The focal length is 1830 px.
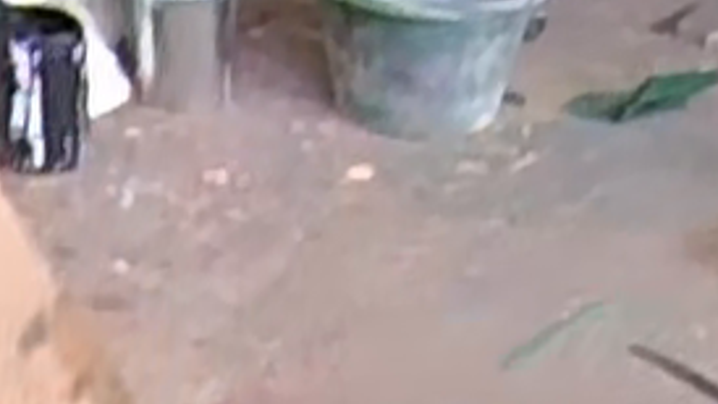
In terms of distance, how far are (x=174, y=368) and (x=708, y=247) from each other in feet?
1.50

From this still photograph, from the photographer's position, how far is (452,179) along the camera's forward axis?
156.9cm

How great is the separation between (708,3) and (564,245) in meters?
0.53

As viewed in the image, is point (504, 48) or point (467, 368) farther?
point (504, 48)

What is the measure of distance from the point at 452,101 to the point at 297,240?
0.749 feet

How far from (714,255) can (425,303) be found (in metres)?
0.24

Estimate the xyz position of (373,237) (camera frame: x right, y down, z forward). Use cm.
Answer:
(1.2, 2.9, 148.2)

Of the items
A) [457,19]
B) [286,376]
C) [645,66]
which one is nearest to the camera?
[286,376]

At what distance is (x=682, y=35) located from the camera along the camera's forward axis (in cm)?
182.4

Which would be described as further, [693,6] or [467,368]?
[693,6]

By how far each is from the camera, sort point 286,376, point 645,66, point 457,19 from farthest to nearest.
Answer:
point 645,66, point 457,19, point 286,376

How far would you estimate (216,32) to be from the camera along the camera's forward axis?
165.3 cm

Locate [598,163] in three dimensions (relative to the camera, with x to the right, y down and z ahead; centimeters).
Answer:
(20.8, -3.3, 159.5)

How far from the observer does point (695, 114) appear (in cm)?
165.6

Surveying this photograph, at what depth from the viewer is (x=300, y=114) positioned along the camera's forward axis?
165.5 cm

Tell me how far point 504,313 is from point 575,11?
1.965ft

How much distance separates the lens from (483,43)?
1.59 meters

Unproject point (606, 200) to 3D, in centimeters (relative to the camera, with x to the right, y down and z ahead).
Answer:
(20.9, -0.1, 154.4)

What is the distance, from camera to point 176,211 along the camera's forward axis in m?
1.52

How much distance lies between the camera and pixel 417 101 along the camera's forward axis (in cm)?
161.9

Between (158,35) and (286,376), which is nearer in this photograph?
(286,376)

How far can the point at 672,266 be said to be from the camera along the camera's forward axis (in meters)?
1.46

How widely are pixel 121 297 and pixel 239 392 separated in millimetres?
164
